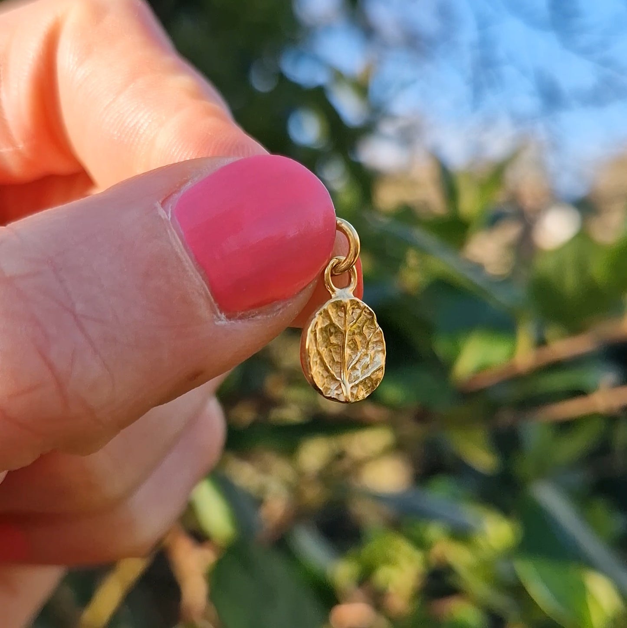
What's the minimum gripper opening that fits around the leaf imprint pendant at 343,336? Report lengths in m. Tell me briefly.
About 0.007 meters across.
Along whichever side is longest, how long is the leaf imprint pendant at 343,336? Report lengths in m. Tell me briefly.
Probably 0.015 meters.
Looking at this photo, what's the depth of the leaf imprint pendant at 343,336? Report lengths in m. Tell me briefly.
About 0.077 meters from the camera.
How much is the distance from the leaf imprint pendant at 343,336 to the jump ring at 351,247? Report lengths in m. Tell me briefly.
I get 0.008 meters.
